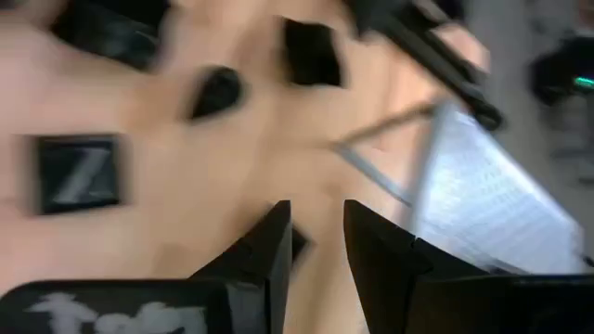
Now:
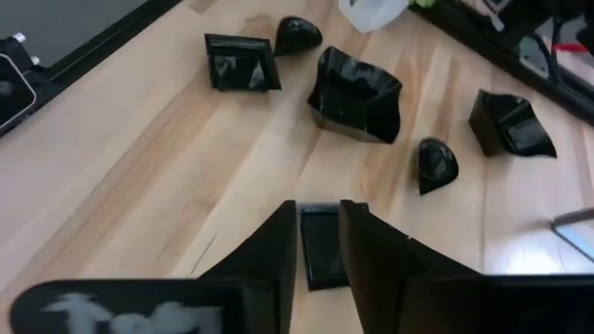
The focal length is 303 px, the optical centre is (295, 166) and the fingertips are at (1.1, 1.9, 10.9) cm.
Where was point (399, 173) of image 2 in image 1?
[169, 99]
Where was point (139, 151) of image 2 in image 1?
out of view
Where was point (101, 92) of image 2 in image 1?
out of view
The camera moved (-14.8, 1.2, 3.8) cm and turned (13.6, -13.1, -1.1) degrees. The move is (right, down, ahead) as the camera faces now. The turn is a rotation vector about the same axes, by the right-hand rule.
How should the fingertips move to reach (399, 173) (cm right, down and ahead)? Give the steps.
In image 1: (169, 99)
Lens distortion: small
Corrected for the turn = (169, 99) rotated by (-13.6, 13.1, 1.1) degrees = (247, 173)
Disparity in x = 247 - 399 = -152 px
Pixels from centre = 247 - 295 = -48 px
Depth = (focal length * move right - pixels from centre * move ahead) / disparity = (303 * (-14.8) - (-48) * 3.8) / (-152) = (-4484.4 - (-182.4)) / (-152) = -4302 / (-152) = 28.3 cm
Right of the camera = (x - centre x) * depth / focal length = (399 - 295) * 28.3 / 303 = 9.7 cm
Down from the camera = (y - centre y) * depth / focal length = (173 - 166) * 28.3 / 303 = 0.7 cm
From the fingertips = (right, down, depth) - fingertips = (9.7, 0.7, 28.3) - (1.1, 1.9, 10.9) = (8.6, -1.2, 17.4) cm
Between the fingers? no
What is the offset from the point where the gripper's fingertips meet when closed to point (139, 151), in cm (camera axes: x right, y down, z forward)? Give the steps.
In image 1: out of view, so can't triangulate
Depth by eye ≈ 22.5 cm
Right of the camera = (x - centre x) * depth / focal length = (139 - 295) * 22.5 / 303 = -11.6 cm
Down from the camera = (y - centre y) * depth / focal length = (151 - 166) * 22.5 / 303 = -1.1 cm
From the fingertips = (right, down, depth) - fingertips = (-11.6, -1.1, 22.5) - (1.1, 1.9, 10.9) = (-12.7, -3.0, 11.6) cm
Between the fingers? no
